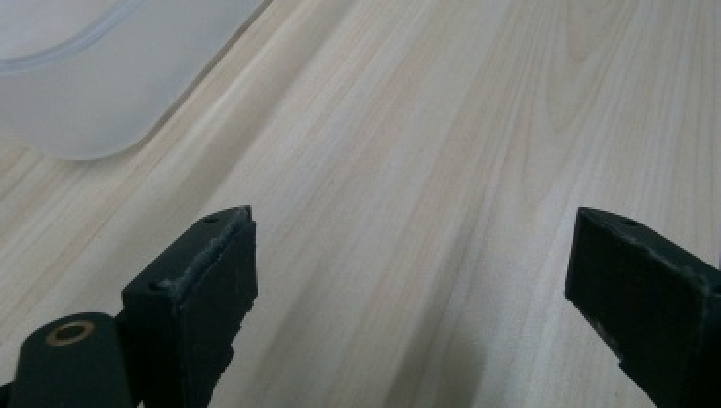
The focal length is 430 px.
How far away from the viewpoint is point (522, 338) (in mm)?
128

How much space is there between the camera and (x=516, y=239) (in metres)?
0.143

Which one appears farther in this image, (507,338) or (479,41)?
(479,41)

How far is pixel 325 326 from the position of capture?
0.125 meters

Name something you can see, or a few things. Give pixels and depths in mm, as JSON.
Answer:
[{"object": "translucent plastic container", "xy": [86, 59], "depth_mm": 101}, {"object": "pale wooden table", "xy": [430, 147], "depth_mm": 157}]

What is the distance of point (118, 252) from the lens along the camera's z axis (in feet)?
0.425

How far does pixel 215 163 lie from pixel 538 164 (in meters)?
0.117

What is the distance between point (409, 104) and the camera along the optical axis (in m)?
0.165

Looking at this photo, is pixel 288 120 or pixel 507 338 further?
pixel 288 120

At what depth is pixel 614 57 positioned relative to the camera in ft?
0.617

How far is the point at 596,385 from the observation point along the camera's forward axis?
12.4cm

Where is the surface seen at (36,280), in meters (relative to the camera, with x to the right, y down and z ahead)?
(-0.093, 0.022, 0.124)

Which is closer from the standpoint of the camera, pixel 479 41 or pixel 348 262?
pixel 348 262

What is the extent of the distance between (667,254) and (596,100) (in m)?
0.126

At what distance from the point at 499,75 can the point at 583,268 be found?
111 millimetres

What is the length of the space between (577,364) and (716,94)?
0.148m

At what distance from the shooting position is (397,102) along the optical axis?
0.165 m

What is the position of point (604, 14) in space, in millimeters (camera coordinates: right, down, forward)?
(119, -92, 201)
